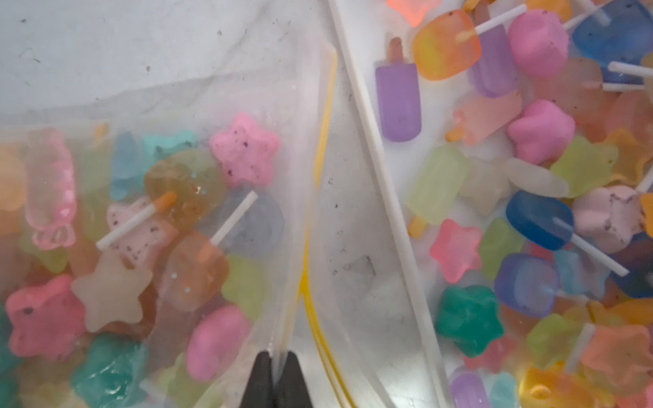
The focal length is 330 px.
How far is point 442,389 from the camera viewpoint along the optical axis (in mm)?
140

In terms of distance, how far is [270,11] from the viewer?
11.7cm

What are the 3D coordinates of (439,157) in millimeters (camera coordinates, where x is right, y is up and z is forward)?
(42, 17, 133)

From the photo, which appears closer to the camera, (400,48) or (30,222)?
(30,222)

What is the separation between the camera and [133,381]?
0.100 metres

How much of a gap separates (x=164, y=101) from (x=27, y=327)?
0.255ft

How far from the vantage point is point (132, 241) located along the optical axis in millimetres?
100

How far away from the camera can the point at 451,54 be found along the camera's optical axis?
0.127 m

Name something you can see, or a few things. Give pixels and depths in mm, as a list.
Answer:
- ziploc bag [172, 107]: 109 mm

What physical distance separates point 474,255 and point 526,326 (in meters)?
0.030

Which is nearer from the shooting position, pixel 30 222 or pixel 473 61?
pixel 30 222

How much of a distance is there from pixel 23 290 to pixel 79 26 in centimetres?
8.2

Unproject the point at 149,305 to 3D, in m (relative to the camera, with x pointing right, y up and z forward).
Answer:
(-0.058, -0.031, 0.102)

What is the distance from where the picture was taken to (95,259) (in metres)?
0.096

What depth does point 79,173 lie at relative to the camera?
0.097 metres

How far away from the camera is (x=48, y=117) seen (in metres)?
0.099

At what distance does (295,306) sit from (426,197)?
0.063 meters
